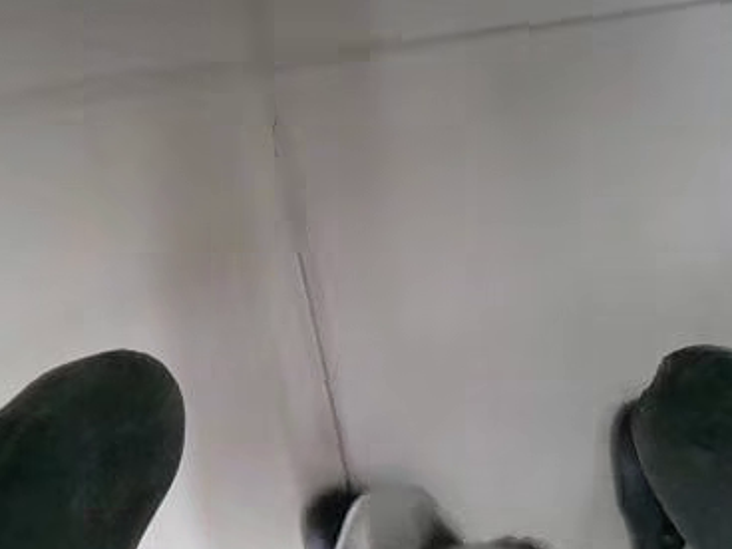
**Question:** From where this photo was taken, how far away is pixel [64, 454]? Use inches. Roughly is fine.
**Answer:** 3 in.

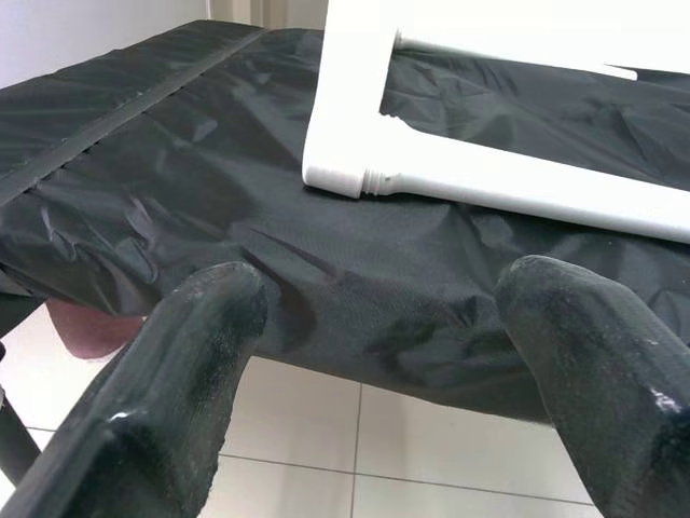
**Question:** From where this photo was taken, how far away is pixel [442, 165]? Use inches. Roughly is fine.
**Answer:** 10 in.

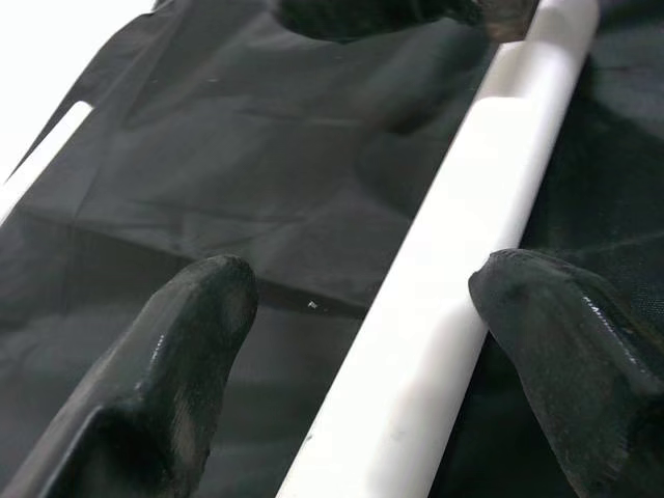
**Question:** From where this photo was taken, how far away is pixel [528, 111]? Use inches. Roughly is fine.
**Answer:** 5 in.

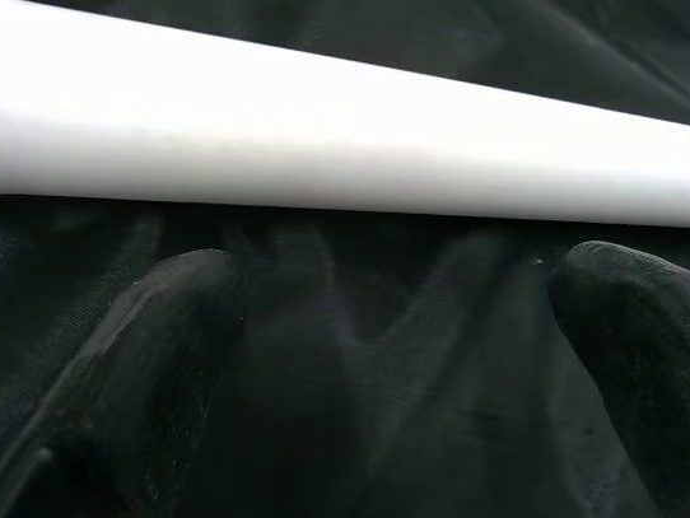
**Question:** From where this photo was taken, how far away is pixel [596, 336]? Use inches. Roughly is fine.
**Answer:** 3 in.

